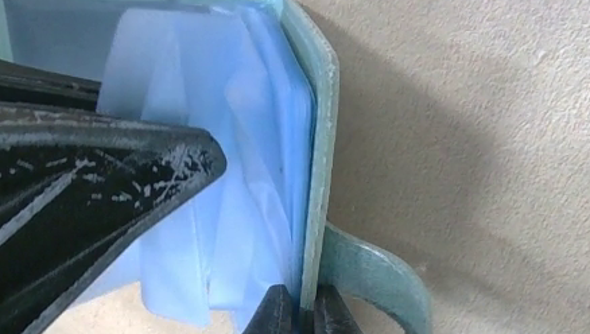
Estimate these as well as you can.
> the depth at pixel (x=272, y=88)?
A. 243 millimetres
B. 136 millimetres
B.
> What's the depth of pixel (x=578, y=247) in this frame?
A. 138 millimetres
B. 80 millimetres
A.
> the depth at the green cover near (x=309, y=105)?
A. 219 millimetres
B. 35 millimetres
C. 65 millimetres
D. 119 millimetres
D.
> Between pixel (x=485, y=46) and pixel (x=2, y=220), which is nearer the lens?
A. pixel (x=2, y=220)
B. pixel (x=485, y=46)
A.
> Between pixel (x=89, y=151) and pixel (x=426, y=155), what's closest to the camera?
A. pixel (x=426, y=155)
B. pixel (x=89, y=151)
B.
